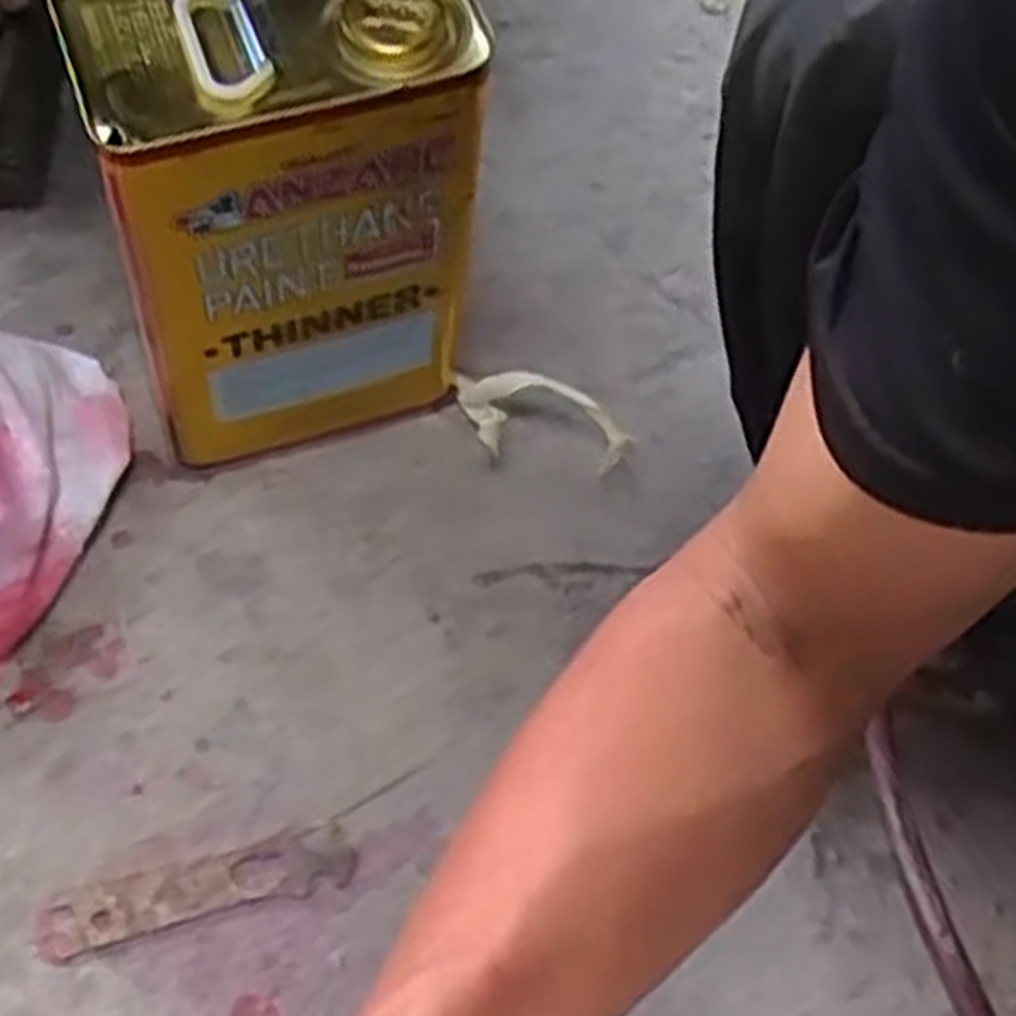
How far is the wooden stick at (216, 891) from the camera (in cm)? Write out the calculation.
Opposite edges: (35, 936), (353, 847)
Physical span: about 15.7 cm
Span in the image = sqrt((353 - 35)^2 + (936 - 847)^2) = 330 px
Focal length: about 1290 px
Distance from the camera = focal length * physical span / span in the image = 1290 * 15.7 / 330 = 61.4 cm
